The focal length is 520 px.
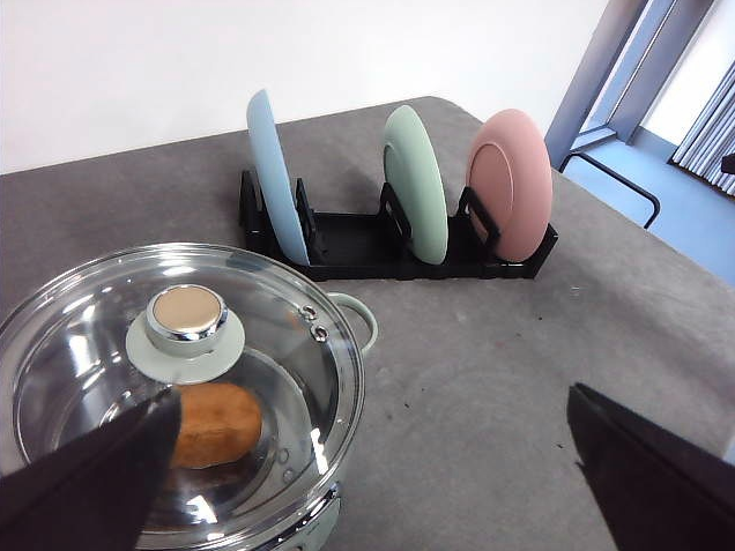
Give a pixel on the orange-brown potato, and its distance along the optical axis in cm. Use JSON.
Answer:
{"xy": [217, 424], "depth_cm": 37.8}

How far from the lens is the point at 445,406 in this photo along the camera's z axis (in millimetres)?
554

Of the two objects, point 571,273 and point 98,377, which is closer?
point 98,377

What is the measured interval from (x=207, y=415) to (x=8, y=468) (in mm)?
119

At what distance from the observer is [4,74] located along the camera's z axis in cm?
60.3

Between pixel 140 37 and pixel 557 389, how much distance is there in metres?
0.673

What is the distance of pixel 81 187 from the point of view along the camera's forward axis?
0.686 meters

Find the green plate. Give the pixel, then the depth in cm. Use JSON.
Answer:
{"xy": [415, 198], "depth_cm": 59.6}

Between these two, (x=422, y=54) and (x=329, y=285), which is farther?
(x=422, y=54)

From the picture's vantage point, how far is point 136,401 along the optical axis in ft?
1.433

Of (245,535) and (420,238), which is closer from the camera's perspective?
(245,535)

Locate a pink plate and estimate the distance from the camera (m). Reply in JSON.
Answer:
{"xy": [511, 184], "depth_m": 0.639}

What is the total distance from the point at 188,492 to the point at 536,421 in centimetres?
35.6

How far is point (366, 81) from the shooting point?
39.95 inches

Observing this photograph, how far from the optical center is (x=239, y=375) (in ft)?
1.551

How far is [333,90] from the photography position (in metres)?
0.970

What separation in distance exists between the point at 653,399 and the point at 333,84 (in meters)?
0.724

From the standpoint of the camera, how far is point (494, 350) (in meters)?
0.632

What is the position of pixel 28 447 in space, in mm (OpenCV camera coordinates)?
(-206, 105, 325)

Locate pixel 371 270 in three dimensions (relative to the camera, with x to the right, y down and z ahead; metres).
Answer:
(0.005, -0.006, 0.671)
